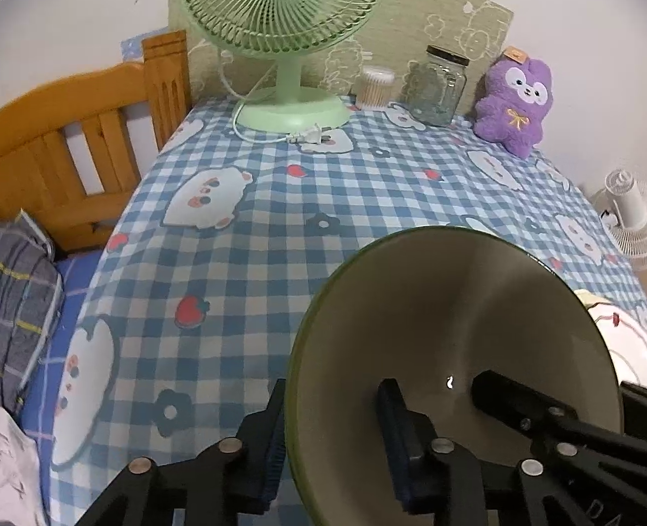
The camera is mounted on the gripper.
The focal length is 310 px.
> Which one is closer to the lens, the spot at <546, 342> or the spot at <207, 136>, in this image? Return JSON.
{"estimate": "spot at <546, 342>"}
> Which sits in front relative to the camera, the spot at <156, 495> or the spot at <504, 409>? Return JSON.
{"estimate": "spot at <156, 495>"}
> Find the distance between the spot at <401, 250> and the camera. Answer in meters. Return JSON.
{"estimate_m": 0.103}
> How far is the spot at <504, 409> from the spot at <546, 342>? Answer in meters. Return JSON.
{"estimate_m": 0.035}
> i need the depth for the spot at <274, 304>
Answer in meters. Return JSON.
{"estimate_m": 0.199}
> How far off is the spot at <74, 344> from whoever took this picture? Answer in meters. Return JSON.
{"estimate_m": 0.156}
